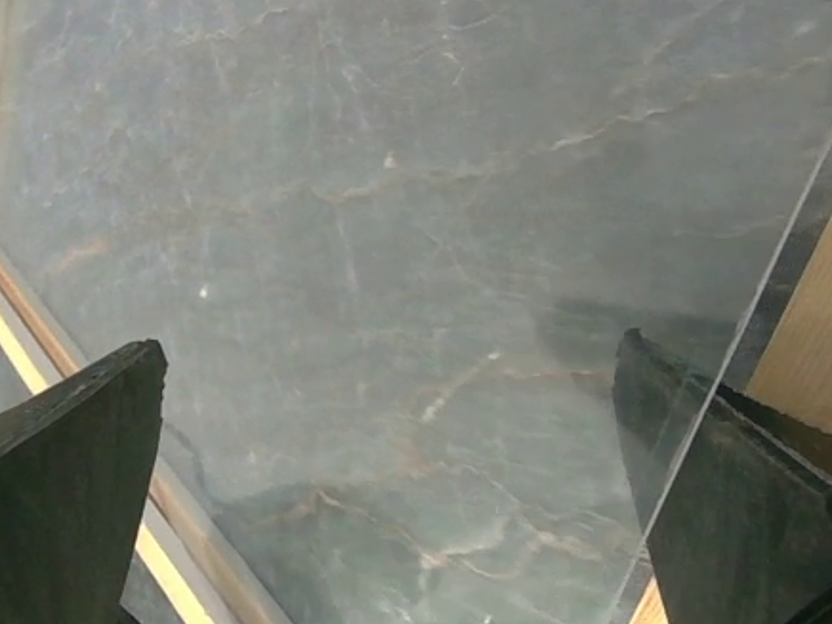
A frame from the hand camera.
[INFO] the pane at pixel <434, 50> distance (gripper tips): 8.1 centimetres.
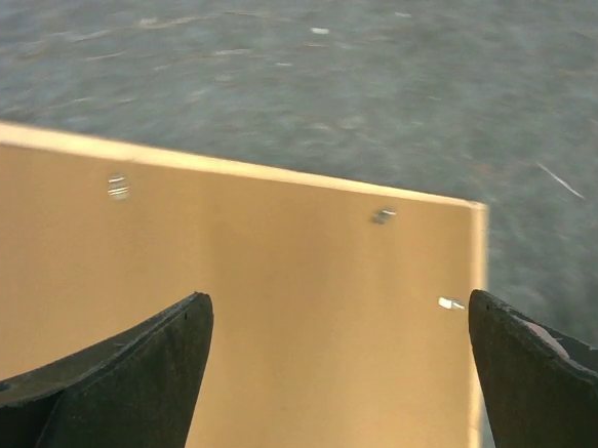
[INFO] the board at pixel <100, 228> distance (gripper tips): 28.6 centimetres.
